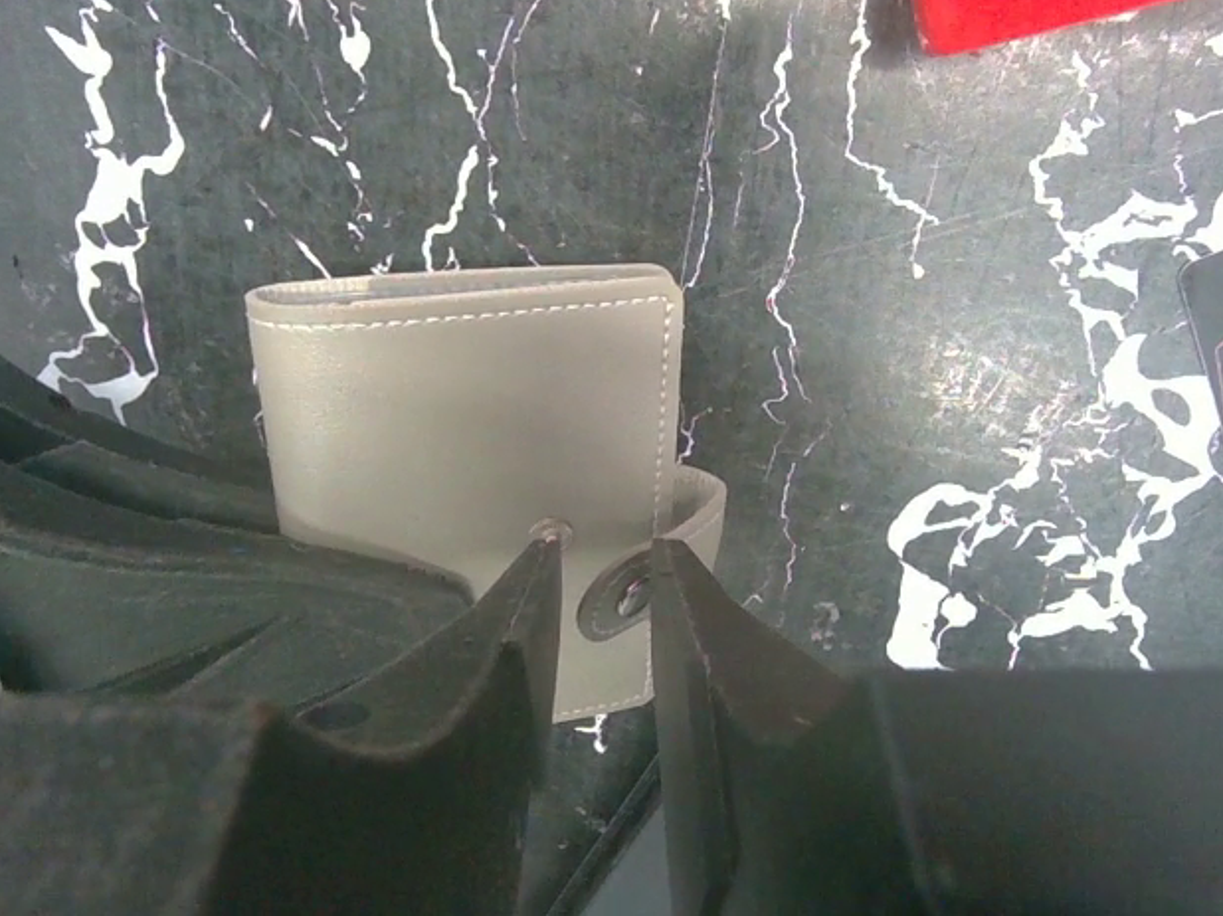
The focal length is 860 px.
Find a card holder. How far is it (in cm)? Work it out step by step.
Position in the image: (470, 386)
Endpoints: (279, 522), (679, 465)
Span in the image = √((679 - 279)² + (522 - 465)²) = 404 px
True span ≈ 7.7 cm
Distance = focal length · true span / span in the image = 860 · 7.7 / 404 = 16.4 cm
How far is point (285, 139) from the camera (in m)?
0.169
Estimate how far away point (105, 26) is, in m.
0.165
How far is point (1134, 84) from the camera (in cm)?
14.3
